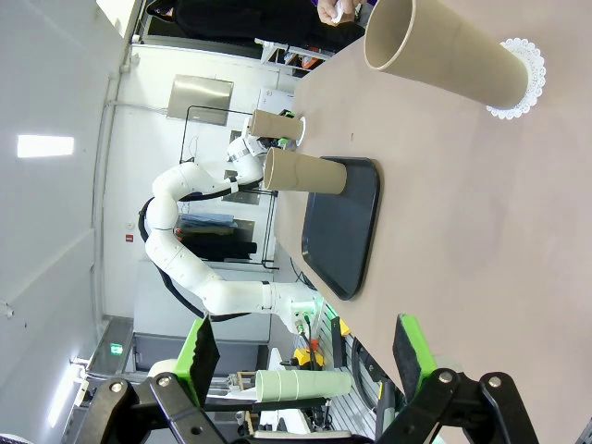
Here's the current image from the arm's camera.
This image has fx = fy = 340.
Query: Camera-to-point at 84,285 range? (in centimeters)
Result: 355 centimetres
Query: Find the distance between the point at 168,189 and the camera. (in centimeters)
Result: 109 centimetres
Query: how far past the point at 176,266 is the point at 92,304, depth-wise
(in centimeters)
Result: 289 centimetres
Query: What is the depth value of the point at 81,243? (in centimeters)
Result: 336 centimetres
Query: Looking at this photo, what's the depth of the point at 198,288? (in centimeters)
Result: 102 centimetres
